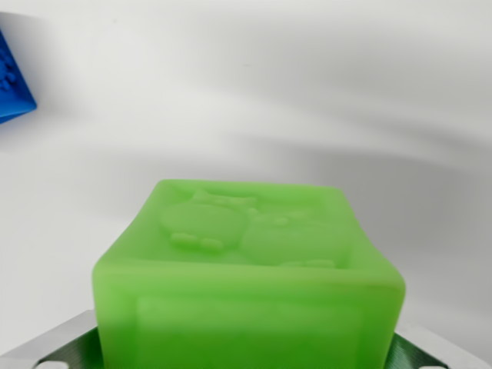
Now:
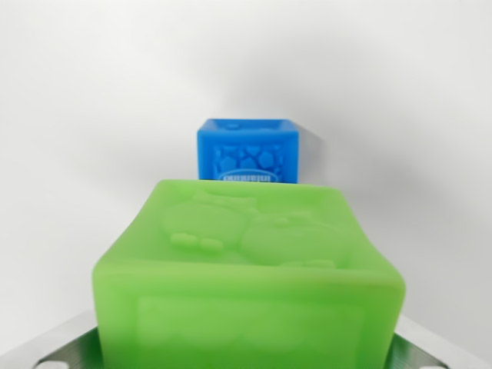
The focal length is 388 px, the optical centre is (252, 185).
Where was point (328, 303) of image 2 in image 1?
moved
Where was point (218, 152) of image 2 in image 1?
out of view
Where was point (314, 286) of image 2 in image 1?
moved
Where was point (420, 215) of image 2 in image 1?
[207, 70]
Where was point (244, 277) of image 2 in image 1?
moved
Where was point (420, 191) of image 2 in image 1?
[191, 38]
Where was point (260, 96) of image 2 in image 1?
out of view
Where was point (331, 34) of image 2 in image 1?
out of view
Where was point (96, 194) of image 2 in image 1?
out of view
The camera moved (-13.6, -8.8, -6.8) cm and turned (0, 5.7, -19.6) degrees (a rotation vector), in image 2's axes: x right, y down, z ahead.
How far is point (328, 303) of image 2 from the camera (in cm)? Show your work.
Match in image 1: it moved, so can't triangulate
Depth by eye ≈ 7.3 cm
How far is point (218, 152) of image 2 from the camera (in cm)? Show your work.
Match in image 1: out of view, so can't triangulate
Depth by eye ≈ 20.8 cm
